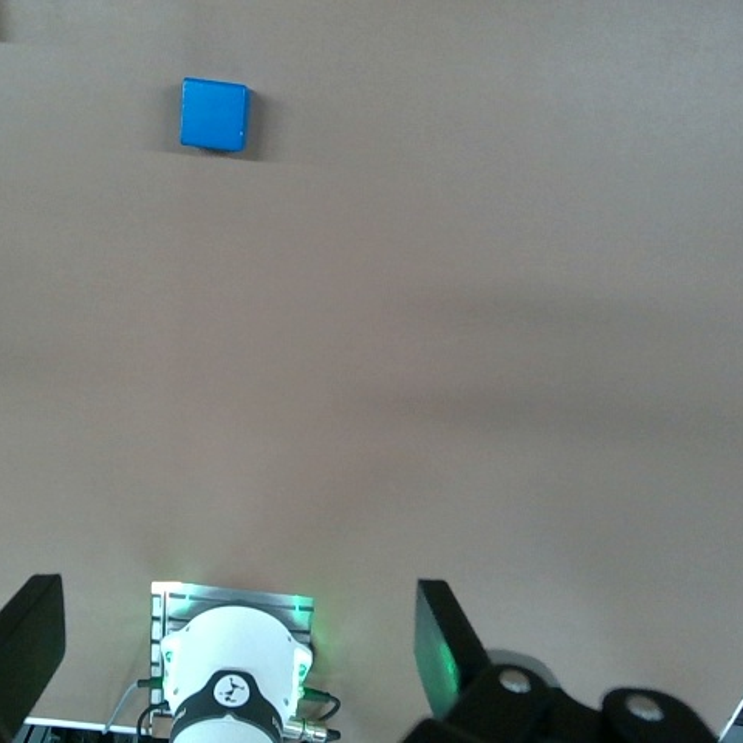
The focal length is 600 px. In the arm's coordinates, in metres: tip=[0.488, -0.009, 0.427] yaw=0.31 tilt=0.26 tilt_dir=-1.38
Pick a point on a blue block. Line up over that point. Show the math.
Blue block: at (212, 115)
Going straight down, the gripper lands at: (283, 268)
Gap right in the picture ~ -0.054 m
Gap up in the picture ~ 0.133 m
Picture right, in the arm's axes = (cos(yaw), sin(yaw)) = (cos(0.31), sin(0.31)) = (0.952, 0.305)
Picture up, in the arm's axes = (-sin(yaw), cos(yaw)) = (-0.305, 0.952)
Move = gap right * picture right + gap up * picture up = -0.054 * (0.952, 0.305) + 0.133 * (-0.305, 0.952) = (-0.092, 0.110) m
Target = tip + move = (0.488, -0.009) + (-0.092, 0.110) = (0.396, 0.101) m
Distance to move = sqrt((-0.092)**2 + 0.110**2) = 0.143 m
Lined up before the move (within 0.02 m)? 0.143 >= 0.02, so no
